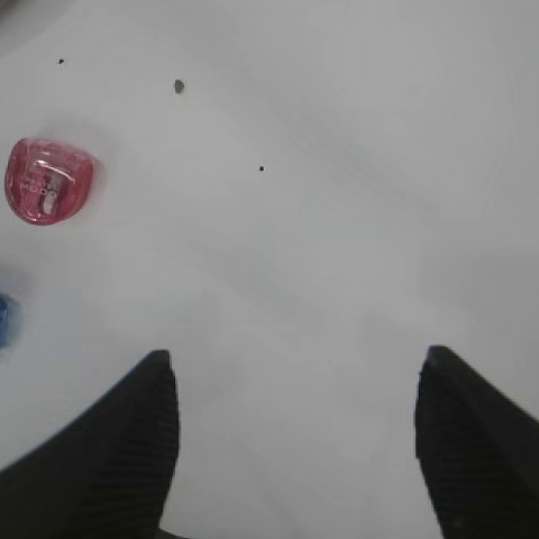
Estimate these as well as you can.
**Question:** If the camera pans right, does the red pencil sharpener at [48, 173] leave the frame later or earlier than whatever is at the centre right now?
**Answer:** Earlier.

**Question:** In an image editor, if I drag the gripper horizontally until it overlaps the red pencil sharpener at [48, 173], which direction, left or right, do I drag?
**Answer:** Left.

